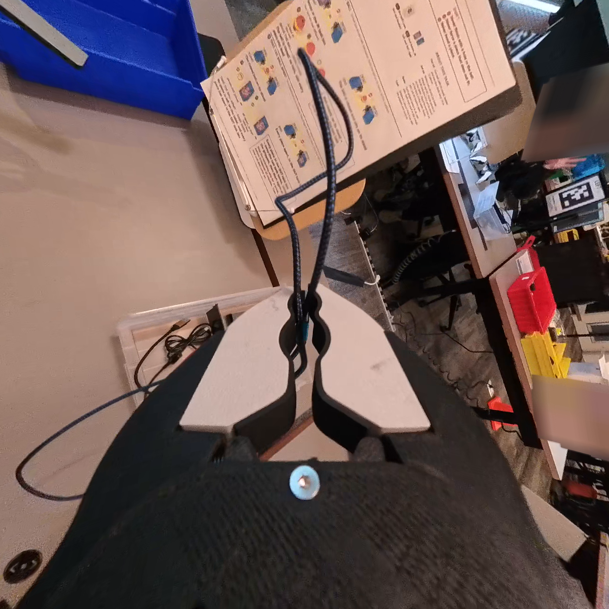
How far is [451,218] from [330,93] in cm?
139.9

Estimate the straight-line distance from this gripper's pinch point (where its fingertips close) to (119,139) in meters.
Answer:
0.575

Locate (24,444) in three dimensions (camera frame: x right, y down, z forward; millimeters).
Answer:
(-390, 195, 355)

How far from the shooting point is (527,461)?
10.412 feet

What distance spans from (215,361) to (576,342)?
21.938 feet

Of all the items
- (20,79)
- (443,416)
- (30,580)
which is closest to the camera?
(443,416)

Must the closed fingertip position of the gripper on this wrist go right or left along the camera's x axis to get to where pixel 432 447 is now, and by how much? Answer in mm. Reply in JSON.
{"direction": "right", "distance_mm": 30}

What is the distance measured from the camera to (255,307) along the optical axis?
0.108 m

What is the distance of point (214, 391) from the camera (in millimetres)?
72

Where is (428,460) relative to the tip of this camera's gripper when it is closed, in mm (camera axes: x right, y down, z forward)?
(28, 43, -87)

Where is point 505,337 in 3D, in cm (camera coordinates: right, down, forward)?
(117.7, 19.4, 149.9)

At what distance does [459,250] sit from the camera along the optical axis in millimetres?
1479

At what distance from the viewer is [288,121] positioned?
453 mm

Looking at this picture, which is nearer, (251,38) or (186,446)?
(186,446)

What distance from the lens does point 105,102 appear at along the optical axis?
0.478m

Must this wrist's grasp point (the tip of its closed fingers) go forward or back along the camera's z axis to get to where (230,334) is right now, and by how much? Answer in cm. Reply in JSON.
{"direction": "back", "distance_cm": 5.1}

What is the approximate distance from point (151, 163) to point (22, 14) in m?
0.225

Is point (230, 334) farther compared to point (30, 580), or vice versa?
point (30, 580)

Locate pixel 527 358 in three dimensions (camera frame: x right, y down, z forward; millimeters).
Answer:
(1229, 297, 1405)

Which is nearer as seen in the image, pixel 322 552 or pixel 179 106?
pixel 322 552

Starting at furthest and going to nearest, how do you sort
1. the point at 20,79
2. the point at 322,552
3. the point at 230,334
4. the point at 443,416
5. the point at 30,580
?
the point at 20,79 > the point at 30,580 > the point at 230,334 > the point at 443,416 > the point at 322,552

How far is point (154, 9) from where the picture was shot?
516 mm

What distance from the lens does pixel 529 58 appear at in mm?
1022

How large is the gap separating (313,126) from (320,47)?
0.112m

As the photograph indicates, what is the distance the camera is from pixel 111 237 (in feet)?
1.485

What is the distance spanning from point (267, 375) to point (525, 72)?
1651mm

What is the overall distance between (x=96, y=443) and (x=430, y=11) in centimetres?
81.3
